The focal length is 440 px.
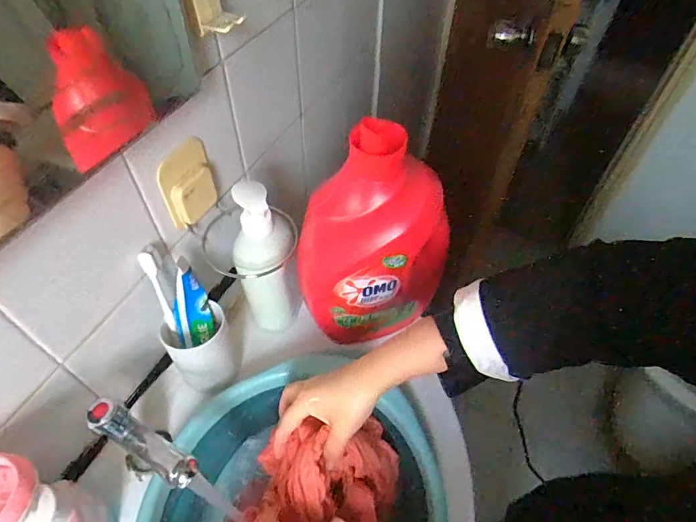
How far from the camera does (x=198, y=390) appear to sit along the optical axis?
52.8 cm

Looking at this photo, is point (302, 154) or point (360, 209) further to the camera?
point (302, 154)

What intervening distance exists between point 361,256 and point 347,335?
0.154m

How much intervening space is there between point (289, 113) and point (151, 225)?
293 mm

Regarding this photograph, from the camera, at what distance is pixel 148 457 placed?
0.399 m

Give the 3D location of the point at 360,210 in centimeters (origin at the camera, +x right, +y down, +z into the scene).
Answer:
(1.2, -4.7, 40.6)

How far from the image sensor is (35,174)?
0.556 meters

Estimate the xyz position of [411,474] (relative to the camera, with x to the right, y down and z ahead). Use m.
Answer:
(0.070, 0.234, 0.480)

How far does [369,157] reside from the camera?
0.382m

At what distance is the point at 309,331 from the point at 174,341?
0.177m

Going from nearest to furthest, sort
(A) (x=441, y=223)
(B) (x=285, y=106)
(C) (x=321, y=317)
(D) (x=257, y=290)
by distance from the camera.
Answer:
(A) (x=441, y=223) < (C) (x=321, y=317) < (D) (x=257, y=290) < (B) (x=285, y=106)

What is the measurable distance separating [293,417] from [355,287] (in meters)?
0.145

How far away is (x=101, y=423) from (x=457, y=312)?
34.2cm

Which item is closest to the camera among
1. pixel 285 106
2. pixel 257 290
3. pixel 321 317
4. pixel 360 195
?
pixel 360 195

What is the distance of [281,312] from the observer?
59.4 centimetres

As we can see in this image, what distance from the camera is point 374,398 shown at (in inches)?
16.03

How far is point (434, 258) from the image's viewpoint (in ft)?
1.586

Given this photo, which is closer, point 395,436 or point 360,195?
point 360,195

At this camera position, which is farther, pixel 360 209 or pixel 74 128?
pixel 74 128

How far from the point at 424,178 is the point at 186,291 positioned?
0.940 feet

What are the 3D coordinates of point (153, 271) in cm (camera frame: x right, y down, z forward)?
(-20.2, 1.1, 45.9)

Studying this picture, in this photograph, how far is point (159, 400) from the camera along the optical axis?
524 mm

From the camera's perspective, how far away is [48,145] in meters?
0.560
